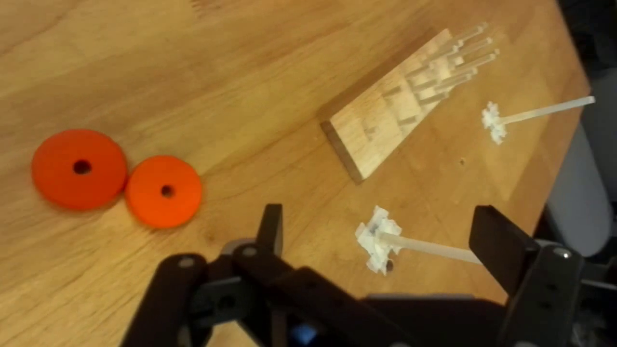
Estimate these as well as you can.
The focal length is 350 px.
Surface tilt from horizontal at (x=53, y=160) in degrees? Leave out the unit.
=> 1
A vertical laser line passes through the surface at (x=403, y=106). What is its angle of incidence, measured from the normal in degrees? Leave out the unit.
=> 1
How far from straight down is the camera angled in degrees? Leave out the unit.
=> 38
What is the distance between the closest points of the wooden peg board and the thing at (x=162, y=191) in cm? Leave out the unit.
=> 10.4
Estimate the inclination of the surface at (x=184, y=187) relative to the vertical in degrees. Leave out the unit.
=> 88
